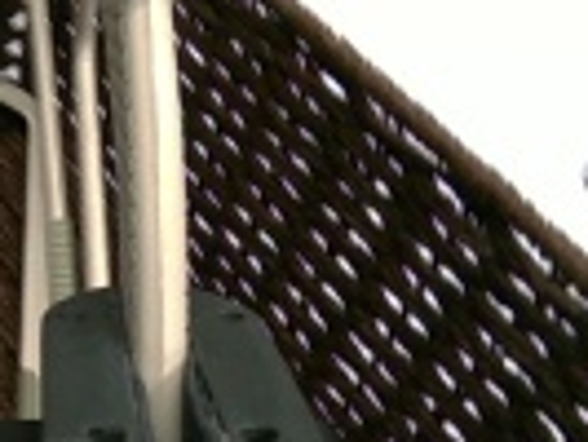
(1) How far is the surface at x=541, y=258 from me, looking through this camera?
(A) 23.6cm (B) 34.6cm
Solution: A
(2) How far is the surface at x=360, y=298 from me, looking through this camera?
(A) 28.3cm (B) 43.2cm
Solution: A
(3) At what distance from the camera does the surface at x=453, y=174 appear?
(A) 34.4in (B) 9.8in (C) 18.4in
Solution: B
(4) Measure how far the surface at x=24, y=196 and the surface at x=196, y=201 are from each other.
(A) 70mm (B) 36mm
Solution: A
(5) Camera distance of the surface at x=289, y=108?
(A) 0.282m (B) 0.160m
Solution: A
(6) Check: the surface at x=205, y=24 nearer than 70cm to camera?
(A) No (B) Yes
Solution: B
